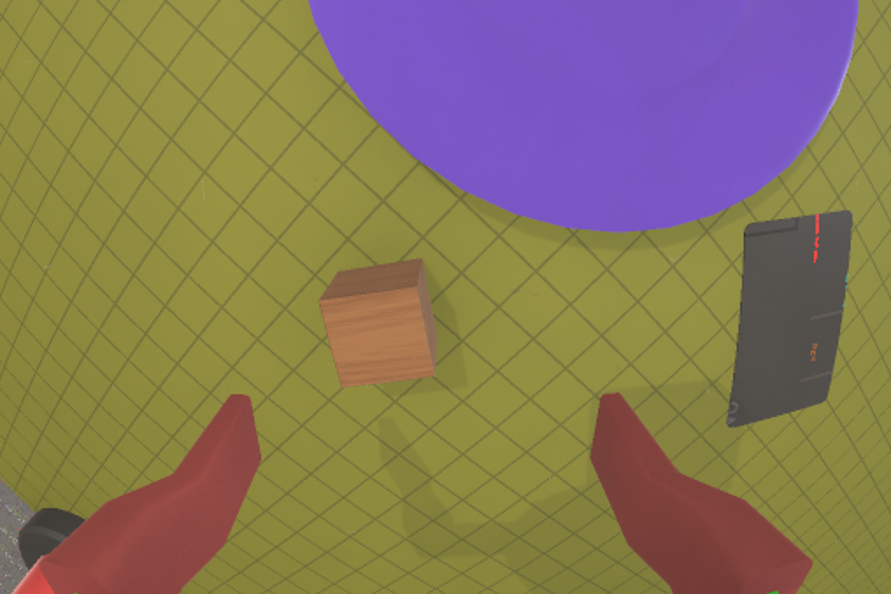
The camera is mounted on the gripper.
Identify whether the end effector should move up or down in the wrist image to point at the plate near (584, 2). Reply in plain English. The gripper should go up.
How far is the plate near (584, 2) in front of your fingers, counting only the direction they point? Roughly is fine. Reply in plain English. The plate near (584, 2): 58 mm.
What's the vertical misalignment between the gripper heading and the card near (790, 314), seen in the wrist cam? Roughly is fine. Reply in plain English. Go 1 mm up.
